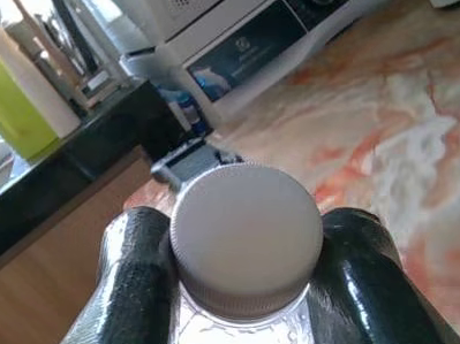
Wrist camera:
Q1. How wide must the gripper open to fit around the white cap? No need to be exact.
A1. 3cm

